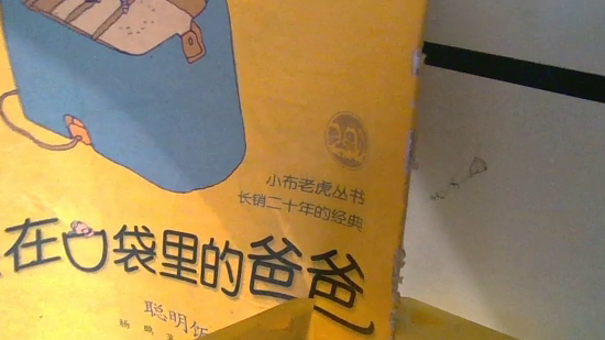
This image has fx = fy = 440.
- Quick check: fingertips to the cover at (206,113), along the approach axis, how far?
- Close to 1.5cm.
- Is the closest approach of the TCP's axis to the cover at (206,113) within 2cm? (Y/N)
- N
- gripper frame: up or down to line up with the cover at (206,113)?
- The gripper should go up.
